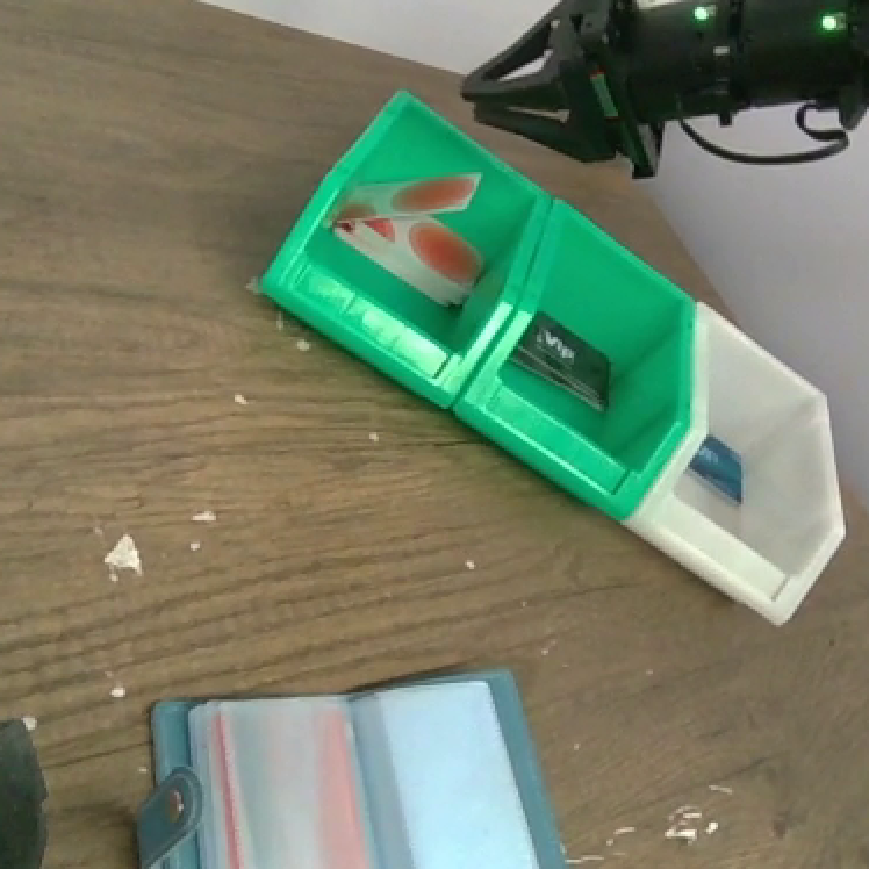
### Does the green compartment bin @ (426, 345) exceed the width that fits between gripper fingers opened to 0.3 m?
no

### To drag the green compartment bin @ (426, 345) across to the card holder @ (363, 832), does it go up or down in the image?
down

